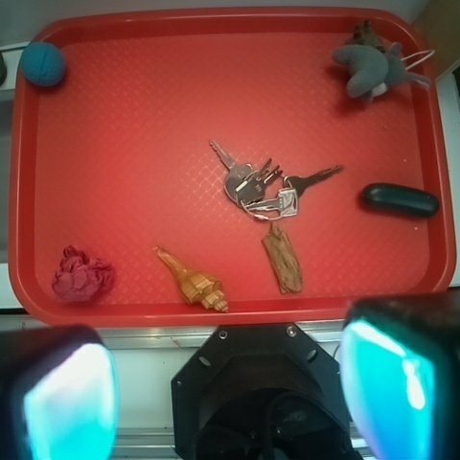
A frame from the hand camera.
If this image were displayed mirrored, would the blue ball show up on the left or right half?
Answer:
right
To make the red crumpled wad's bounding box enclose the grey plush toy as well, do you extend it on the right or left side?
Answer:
right
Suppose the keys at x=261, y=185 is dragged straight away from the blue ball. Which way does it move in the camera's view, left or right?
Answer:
right
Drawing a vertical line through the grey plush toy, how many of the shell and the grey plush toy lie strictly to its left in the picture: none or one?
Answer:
one
